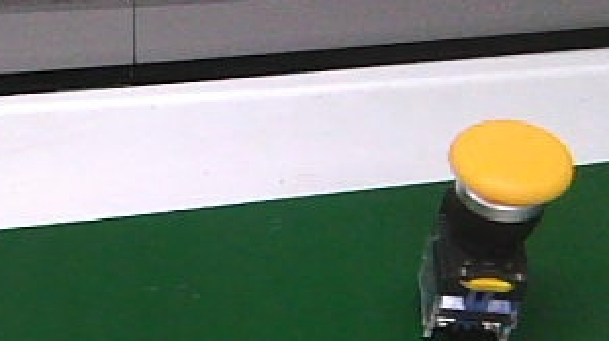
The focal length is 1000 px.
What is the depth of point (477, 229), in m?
0.325
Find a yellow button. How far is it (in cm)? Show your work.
Position in the image: (509, 162)
Edges: (450, 163), (573, 163)
Size in the image = 573 − 450 = 123 px
Physical size ≈ 3.7 cm
Depth = focal length × physical size / size in the image = 1000 × 3.7 / 123 = 30.1 cm
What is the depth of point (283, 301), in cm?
37.5
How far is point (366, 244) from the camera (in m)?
0.396
